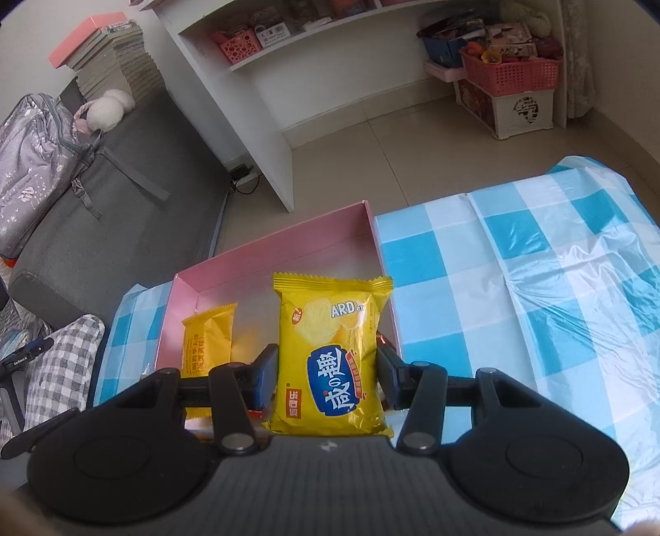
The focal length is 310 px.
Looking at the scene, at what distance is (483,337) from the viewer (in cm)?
21.9

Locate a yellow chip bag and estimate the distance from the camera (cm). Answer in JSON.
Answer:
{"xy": [334, 354], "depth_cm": 12.8}

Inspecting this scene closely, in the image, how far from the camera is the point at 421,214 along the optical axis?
1.022 feet

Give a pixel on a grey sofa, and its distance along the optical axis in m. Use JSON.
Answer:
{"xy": [103, 197], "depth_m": 0.513}

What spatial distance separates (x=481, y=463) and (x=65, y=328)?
0.624m

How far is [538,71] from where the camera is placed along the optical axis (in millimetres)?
546

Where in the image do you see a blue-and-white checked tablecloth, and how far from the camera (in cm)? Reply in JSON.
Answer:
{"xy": [515, 280], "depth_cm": 23.0}

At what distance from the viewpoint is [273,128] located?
100.6cm

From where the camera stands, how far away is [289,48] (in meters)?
0.827

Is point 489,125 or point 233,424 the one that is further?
point 489,125

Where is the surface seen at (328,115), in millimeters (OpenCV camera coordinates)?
(5, -637, 1063)

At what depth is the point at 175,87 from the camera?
0.826 metres

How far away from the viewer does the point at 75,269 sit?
427mm

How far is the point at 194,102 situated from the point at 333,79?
51.3cm

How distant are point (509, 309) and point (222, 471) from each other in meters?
0.243

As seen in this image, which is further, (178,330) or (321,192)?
(321,192)

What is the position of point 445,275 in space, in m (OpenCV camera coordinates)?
(0.106, -0.005, 0.262)

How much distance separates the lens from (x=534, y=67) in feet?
1.765

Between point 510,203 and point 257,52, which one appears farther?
point 257,52

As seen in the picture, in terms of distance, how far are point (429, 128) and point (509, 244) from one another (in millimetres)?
855
